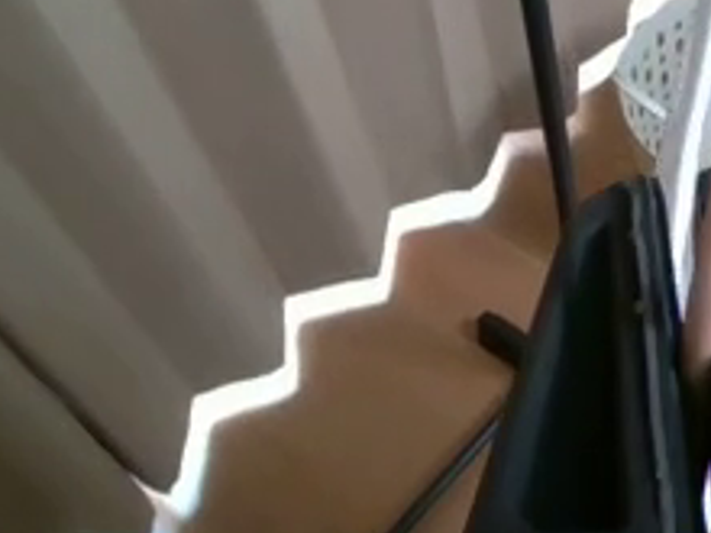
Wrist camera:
* **the point at (159, 392) or the point at (24, 195) farther away:** the point at (159, 392)
* **depth at the point at (227, 289):** 1.38 m
* **the point at (24, 195) to the point at (124, 482) straight line:** 0.46 m
